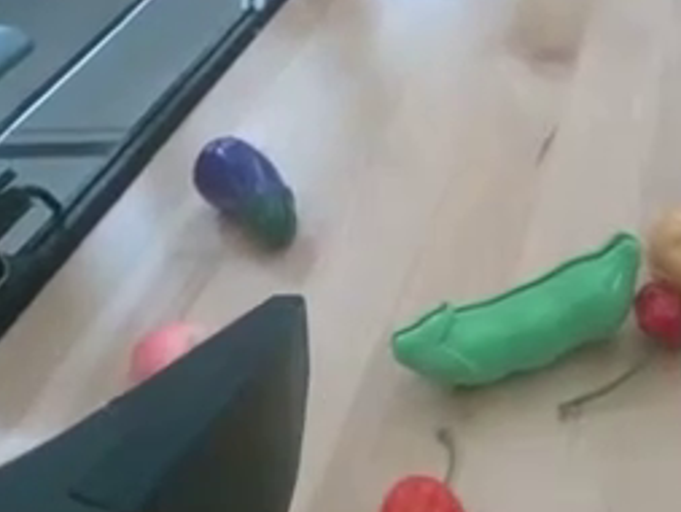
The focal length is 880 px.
Question: In the actual world, the point at (405,402) is how far from the point at (4,125)?
Answer: Roughly 2757 mm.

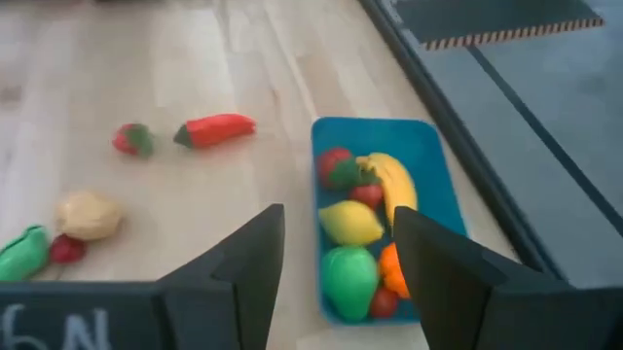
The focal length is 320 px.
Question: In the actual world, the point at (50,100) is how far from the point at (33,91)?
Answer: Roughly 26 mm.

